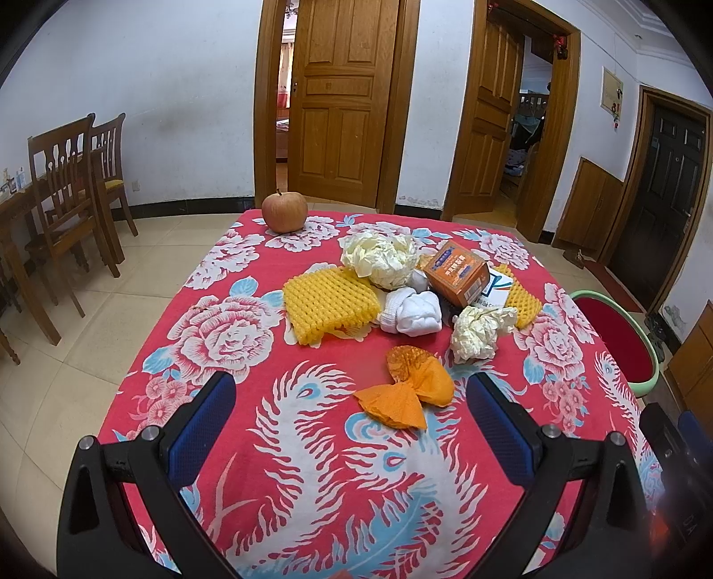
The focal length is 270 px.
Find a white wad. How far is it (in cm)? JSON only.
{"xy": [415, 310], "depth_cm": 22.2}
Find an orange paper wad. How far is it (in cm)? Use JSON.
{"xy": [408, 392], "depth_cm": 18.4}
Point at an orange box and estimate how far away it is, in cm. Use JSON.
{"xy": [457, 272], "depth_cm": 24.2}
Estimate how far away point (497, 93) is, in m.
1.57
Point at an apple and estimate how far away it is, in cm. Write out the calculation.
Position in the image: (284, 212)
Edge pixels: (261, 213), (308, 213)
Size in pixels = 308 - 261 = 47 px
Physical size ~ 6.9 cm
Depth = focal length * physical size / size in pixels = 270 * 6.9 / 47 = 39.6 cm
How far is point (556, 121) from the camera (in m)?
1.37
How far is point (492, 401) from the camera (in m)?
0.09
